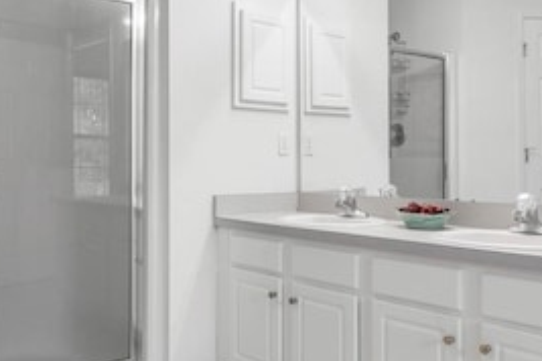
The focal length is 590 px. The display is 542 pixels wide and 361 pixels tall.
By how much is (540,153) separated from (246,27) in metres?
1.34

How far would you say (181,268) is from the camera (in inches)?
103

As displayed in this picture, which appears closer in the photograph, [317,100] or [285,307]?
[285,307]

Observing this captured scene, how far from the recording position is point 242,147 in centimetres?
282

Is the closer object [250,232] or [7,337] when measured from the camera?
[7,337]

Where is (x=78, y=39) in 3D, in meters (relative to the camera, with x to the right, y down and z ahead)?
(-0.81, -0.59, 2.37)

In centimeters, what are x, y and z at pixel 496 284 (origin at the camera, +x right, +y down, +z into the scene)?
(63, 30, 183)

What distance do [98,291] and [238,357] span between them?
0.69 m

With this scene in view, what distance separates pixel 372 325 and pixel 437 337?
247 mm

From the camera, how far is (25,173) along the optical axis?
221 cm

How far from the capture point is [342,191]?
2.80m

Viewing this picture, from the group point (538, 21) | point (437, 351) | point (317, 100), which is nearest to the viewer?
point (437, 351)

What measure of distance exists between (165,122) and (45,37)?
62cm

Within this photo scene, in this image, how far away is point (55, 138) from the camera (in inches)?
91.2

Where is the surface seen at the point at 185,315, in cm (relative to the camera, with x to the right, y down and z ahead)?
(-40, 61, 264)

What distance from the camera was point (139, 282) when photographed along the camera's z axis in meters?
2.56

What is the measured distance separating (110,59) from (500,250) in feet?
5.47

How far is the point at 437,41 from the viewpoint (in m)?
2.55

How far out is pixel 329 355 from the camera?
2256 mm

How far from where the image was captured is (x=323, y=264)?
7.47ft

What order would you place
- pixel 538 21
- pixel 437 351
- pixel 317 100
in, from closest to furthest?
pixel 437 351, pixel 538 21, pixel 317 100

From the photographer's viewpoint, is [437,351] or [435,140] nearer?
[437,351]

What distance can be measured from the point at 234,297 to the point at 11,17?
1517mm
